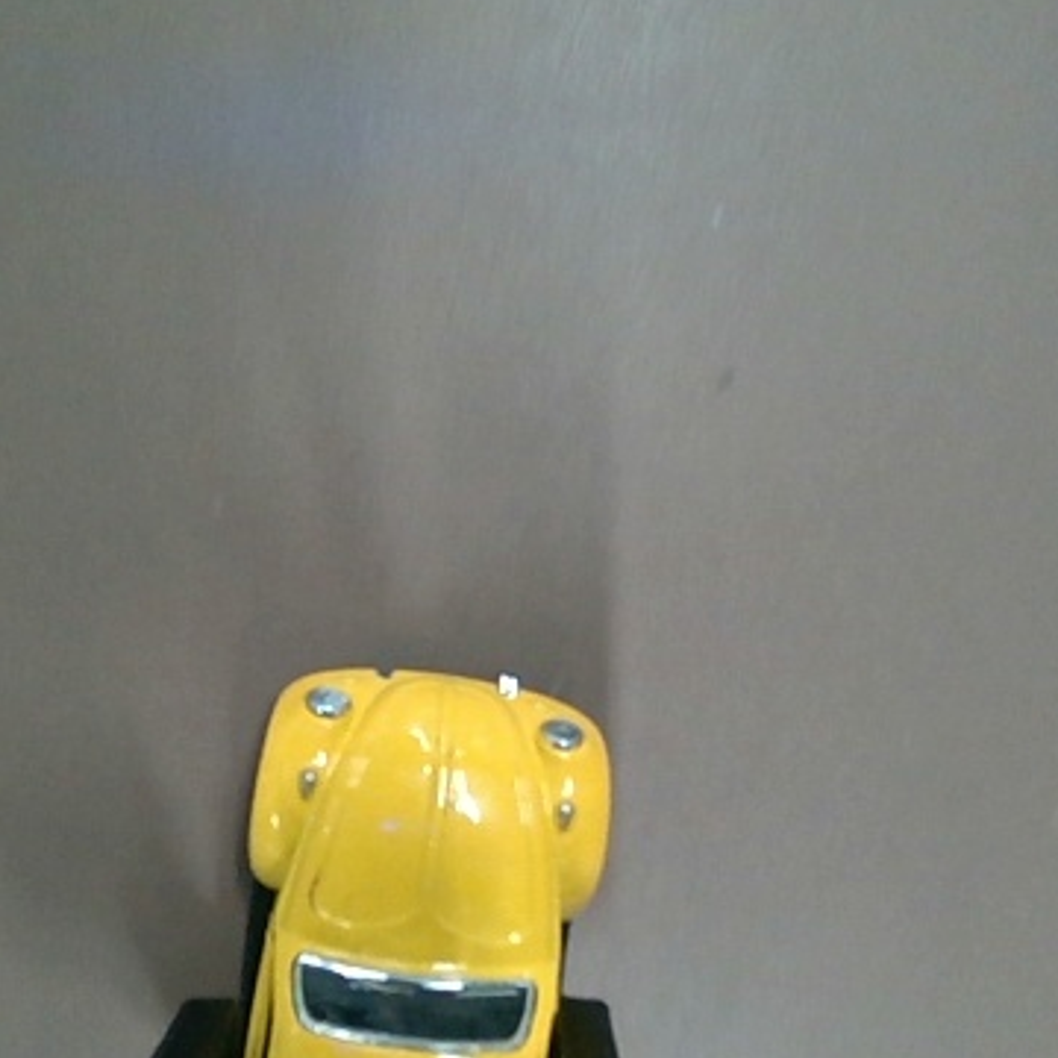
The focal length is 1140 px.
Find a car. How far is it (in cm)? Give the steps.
Location: (409, 1033)
Edge pixels: (251, 1000), (551, 1033)
Size in the image = √((551 - 251)² + (1033 - 1000)²) = 302 px
Actual size ≈ 3.7 cm
Depth = focal length · actual size / size in the image = 1140 · 3.7 / 302 = 14.0 cm
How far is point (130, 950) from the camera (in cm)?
16.4
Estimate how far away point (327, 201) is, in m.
0.156
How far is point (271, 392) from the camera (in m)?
0.158
